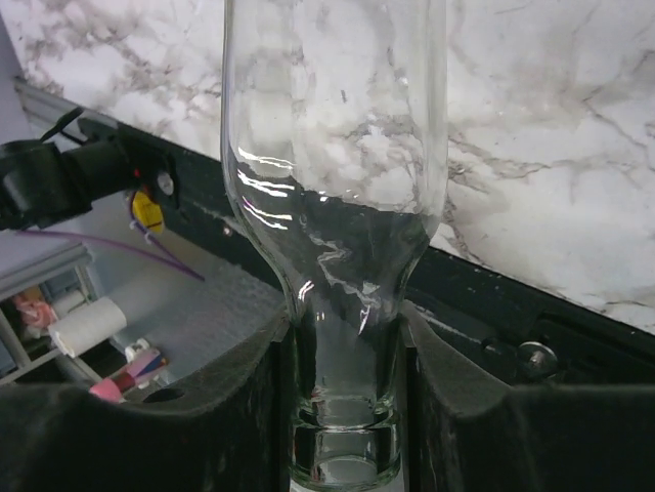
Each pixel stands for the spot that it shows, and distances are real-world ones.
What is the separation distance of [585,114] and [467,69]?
7.0 cm

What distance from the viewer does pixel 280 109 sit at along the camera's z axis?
11.1 cm

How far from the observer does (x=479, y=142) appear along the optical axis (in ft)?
0.862

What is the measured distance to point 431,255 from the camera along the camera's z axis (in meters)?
0.328

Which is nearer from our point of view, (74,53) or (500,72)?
(500,72)

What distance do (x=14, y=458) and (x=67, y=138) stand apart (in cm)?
71.9

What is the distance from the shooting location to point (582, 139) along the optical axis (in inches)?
8.81

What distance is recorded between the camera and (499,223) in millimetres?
278

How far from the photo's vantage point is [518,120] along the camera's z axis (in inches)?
9.52

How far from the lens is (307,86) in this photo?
0.358 feet

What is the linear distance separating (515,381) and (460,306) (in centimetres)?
6.8

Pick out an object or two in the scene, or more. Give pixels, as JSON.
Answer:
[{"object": "clear glass wine bottle", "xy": [335, 155]}]

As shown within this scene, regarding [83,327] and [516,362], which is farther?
[83,327]

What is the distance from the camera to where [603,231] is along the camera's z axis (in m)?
0.237

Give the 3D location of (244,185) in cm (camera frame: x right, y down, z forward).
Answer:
(-2.0, -1.5, 11.3)

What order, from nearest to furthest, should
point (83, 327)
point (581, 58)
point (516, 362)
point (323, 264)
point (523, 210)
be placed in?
point (323, 264) < point (581, 58) < point (523, 210) < point (516, 362) < point (83, 327)

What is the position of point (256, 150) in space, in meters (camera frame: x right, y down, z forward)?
(-0.017, -0.024, 0.112)

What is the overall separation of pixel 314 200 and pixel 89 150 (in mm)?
499
